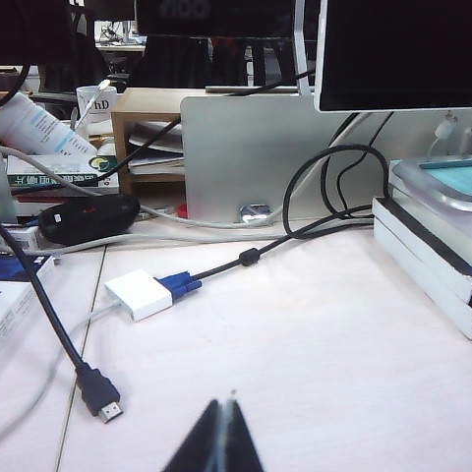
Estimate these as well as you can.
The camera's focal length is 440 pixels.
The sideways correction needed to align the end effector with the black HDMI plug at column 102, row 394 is 0.105 m to the left.
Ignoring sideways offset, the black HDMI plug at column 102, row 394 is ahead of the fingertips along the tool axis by 0.152 m.
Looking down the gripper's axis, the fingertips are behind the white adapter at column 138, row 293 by 0.275 m.
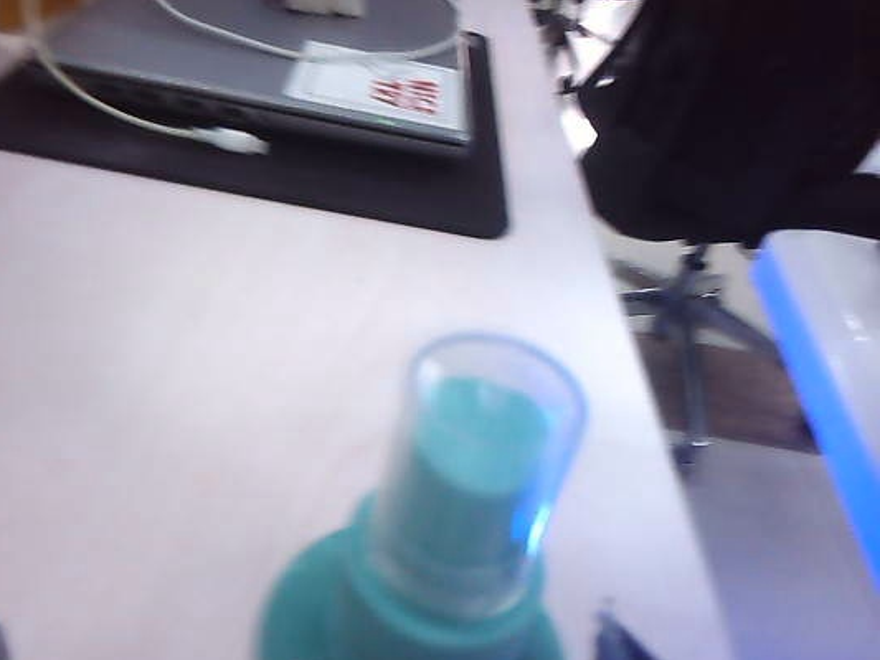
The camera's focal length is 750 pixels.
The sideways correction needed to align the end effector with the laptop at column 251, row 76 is 0.052 m to the left.
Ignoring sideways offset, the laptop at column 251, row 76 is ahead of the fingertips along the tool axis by 0.334 m.
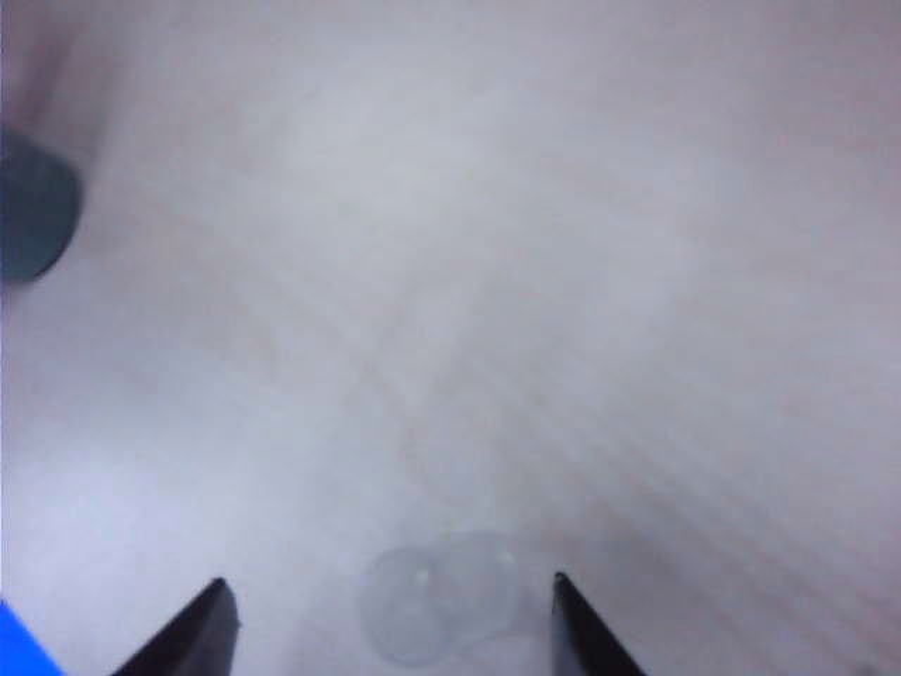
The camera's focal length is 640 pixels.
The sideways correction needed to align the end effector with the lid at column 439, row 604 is 0.004 m to the right.
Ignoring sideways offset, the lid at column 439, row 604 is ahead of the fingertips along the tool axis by 0.025 m.
